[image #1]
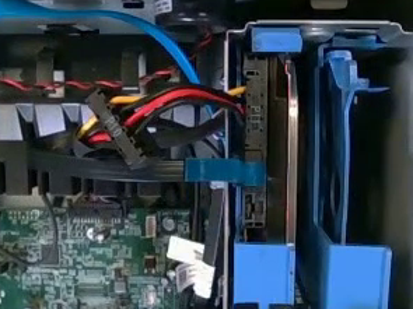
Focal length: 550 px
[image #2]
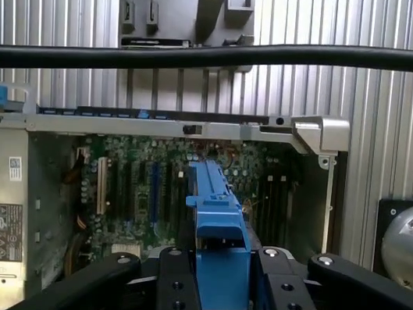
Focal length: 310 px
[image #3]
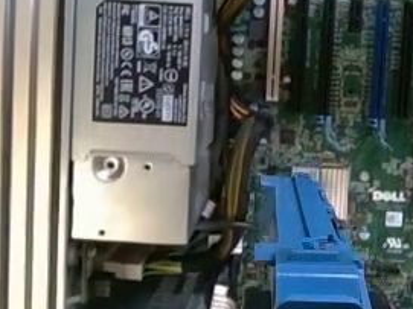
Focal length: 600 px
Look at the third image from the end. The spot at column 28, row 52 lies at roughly 24 cm from the camera.
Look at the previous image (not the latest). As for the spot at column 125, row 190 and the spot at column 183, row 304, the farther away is the spot at column 125, row 190.
